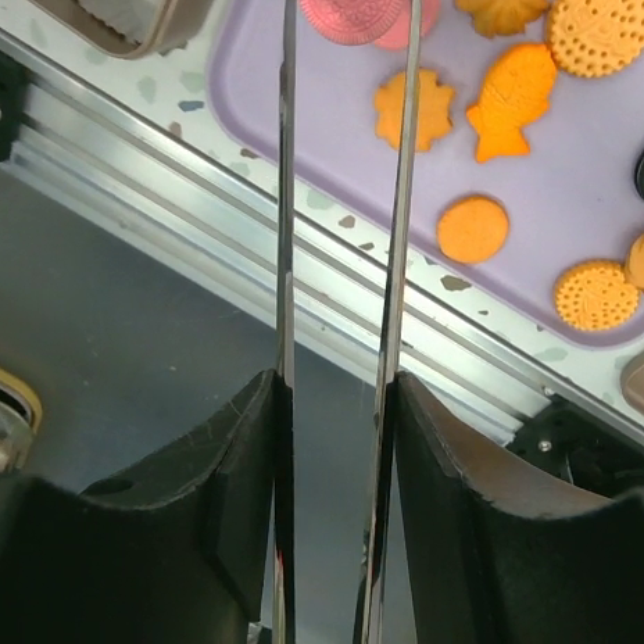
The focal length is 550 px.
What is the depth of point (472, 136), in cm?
30.2
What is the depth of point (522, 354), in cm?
38.1
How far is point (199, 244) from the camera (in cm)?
37.8
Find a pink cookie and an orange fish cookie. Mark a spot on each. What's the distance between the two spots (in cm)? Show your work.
Pink cookie: at (350, 11), depth ≈ 20.5 cm
Orange fish cookie: at (519, 82), depth ≈ 26.9 cm
Gap across the image ≈ 8.5 cm
Depth gap = 26.9 - 20.5 = 6.4 cm
Distance = sqrt(gap across the image^2 + depth gap^2) = sqrt(8.5^2 + 6.4^2) = 10.6 cm
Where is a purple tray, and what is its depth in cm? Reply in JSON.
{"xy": [572, 203], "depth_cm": 31.1}
